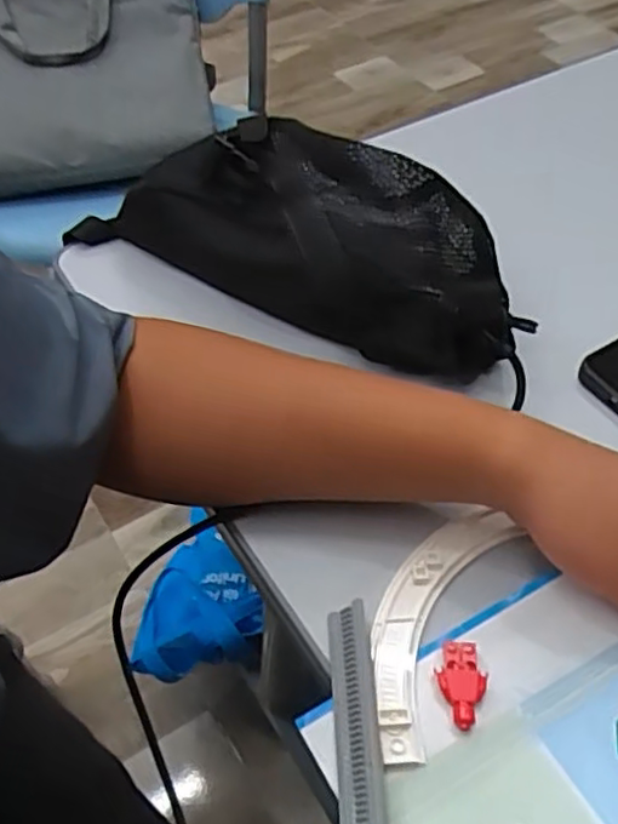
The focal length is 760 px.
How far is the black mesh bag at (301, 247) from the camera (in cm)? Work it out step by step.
Opposite edges: (64, 234), (523, 406)
Physical size ≈ 32.5 cm
Size in pixels = √((523 − 64)² + (406 − 234)²) = 490 px
Depth = focal length × physical size ÷ size in pixels = 760 × 32.5 ÷ 490 = 50.4 cm
